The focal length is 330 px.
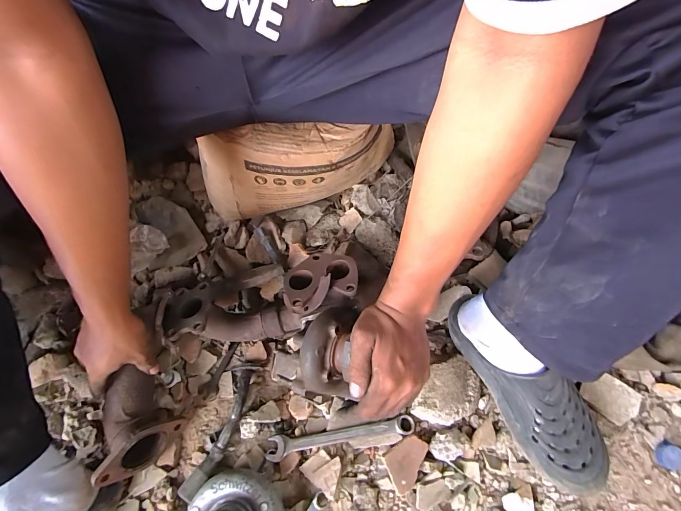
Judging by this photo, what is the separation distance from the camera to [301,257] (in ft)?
1.902

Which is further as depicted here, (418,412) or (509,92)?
(418,412)

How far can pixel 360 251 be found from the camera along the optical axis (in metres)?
0.594

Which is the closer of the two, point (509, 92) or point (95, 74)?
point (509, 92)

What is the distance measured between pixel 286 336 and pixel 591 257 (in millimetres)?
415

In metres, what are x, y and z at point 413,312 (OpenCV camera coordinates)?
(0.077, 0.060, 0.351)

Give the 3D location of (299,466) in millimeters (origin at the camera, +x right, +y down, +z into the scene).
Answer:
(-57, 293, 465)

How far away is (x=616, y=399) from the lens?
0.478 meters

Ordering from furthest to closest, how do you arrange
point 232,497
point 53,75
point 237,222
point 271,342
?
point 237,222 → point 271,342 → point 232,497 → point 53,75

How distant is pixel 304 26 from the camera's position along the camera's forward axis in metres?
0.236

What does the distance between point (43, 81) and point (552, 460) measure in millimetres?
624

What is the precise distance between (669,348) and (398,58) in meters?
0.565

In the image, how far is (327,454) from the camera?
45.5 cm

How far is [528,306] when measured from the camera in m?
0.379

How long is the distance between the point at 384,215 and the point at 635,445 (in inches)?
19.26

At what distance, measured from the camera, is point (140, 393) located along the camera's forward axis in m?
0.470

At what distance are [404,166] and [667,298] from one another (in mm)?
437

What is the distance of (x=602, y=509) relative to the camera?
0.429m

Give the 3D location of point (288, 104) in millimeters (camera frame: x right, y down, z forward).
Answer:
(-54, -157, 348)

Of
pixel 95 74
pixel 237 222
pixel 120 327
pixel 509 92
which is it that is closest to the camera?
pixel 509 92

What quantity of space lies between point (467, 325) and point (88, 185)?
0.472 metres

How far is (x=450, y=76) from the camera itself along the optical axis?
228 mm

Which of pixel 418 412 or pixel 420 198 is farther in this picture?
pixel 418 412
